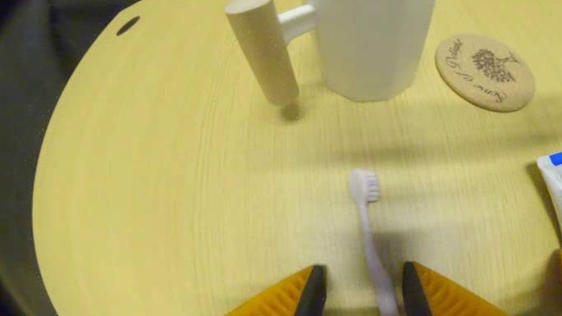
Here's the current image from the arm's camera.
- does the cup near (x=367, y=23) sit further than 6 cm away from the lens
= Yep
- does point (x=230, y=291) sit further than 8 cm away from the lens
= Yep
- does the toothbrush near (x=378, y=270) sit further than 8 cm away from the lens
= Yep
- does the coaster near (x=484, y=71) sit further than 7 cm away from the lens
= Yep
